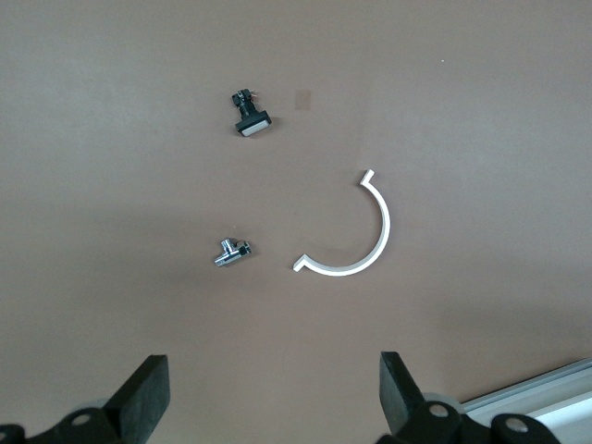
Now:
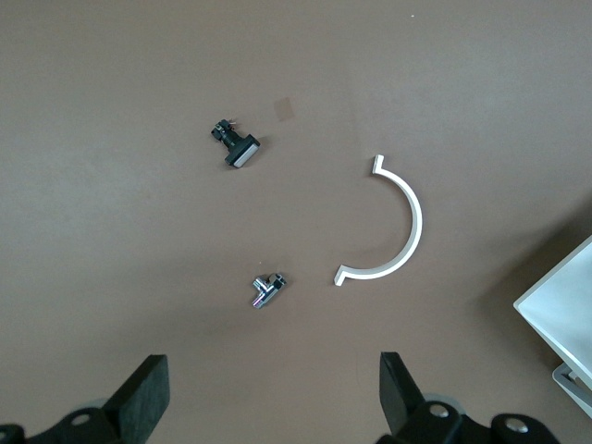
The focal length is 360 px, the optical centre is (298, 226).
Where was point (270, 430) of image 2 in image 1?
[191, 377]
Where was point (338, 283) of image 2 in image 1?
[295, 269]
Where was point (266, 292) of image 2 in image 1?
[230, 255]
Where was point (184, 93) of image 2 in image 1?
[220, 53]
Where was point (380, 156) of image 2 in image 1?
[371, 172]
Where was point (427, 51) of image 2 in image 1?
[444, 95]
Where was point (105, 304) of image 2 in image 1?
[82, 215]
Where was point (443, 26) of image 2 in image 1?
[465, 79]
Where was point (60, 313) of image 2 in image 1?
[38, 208]
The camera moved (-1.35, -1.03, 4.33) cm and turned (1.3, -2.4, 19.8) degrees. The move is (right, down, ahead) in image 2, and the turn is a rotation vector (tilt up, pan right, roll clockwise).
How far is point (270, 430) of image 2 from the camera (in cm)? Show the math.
In image 1: (191, 377)
Lens distortion: small
With the camera's turn undone = (191, 377) rotated by (-1.3, 2.4, -19.8) degrees = (265, 410)
Disparity in y = 410 − 430 = -20 px
Pixels from centre = 410 − 226 = 184 px
Depth = (focal length × move down − pixels from centre × move ahead) / disparity = (360 × (-1.03) − 184 × 4.33) / (-20) = (-370.8 − 796.72) / (-20) = -1167.52 / (-20) = 58.4 cm
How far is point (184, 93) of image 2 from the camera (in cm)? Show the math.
In image 1: (220, 53)
Lens distortion: small
With the camera's turn undone = (220, 53) rotated by (-1.3, 2.4, -19.8) degrees = (185, 98)
Disparity in y = 98 − 93 = 5 px, too small to triangulate
Estimated depth ≈ 50.9 cm
